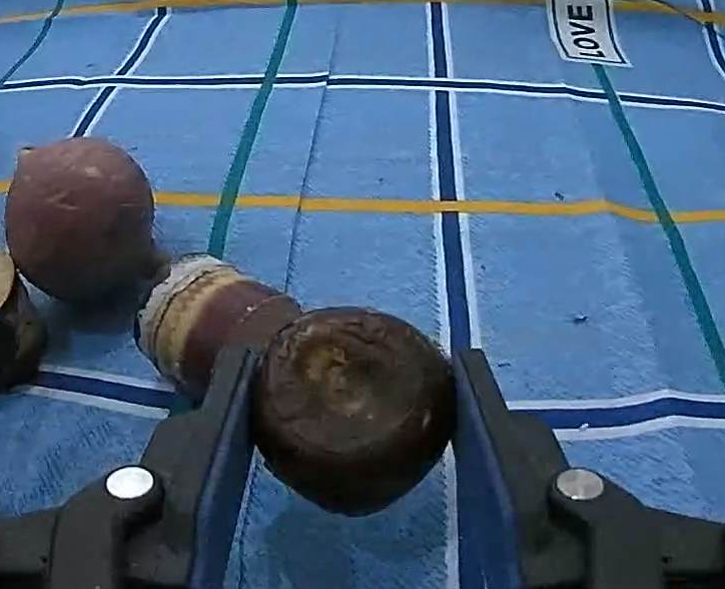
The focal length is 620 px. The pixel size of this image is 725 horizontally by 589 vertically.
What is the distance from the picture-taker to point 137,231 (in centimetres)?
16.5

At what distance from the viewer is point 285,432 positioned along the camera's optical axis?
4.18 inches

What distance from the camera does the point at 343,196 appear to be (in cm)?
20.5

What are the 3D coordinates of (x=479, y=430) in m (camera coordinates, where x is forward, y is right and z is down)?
(0.097, 0.019, 0.022)

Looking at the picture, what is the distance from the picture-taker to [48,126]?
242 millimetres

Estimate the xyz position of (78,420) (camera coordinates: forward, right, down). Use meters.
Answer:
(0.153, -0.077, 0.036)

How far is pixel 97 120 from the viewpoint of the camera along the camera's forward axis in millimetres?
242

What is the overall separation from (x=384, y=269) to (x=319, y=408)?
0.269 ft

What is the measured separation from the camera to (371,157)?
218 millimetres

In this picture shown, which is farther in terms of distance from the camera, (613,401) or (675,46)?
(675,46)

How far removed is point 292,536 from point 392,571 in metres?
0.024

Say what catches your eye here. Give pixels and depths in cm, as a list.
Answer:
- dark brown fruit (354, 425): 10.5 cm
- blue cloth (543, 159): 21.4 cm
- round purple fruit (79, 216): 14.9 cm

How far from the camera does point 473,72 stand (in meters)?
0.254

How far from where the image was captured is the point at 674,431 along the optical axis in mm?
138

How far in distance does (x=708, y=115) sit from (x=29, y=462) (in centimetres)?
28.7

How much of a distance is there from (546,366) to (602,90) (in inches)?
5.96

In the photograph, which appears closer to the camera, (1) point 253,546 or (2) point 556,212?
(1) point 253,546

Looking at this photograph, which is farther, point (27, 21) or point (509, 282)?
point (27, 21)
